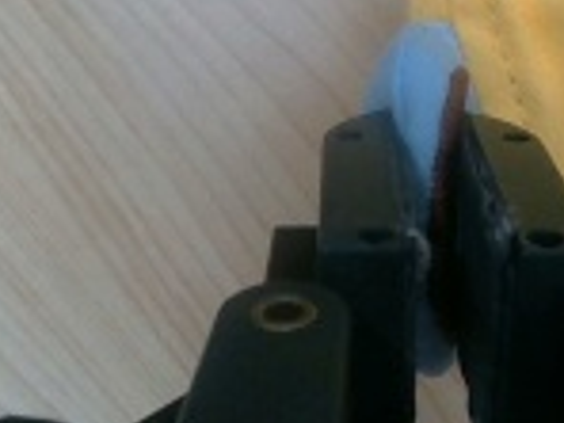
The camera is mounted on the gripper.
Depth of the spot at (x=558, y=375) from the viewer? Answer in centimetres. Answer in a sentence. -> The camera is separated from the spot at (x=558, y=375) by 7.9 cm.
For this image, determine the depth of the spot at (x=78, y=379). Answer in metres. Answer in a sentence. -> The spot at (x=78, y=379) sits 0.216 m from the camera.
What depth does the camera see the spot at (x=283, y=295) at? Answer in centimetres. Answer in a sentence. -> The z-distance from the camera to the spot at (x=283, y=295) is 7.7 cm.
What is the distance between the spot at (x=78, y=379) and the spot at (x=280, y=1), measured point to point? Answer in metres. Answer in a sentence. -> The estimated distance from the spot at (x=280, y=1) to the spot at (x=78, y=379) is 0.125 m.
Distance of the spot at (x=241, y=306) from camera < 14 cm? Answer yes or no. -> Yes.
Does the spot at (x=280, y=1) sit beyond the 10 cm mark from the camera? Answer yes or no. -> Yes.
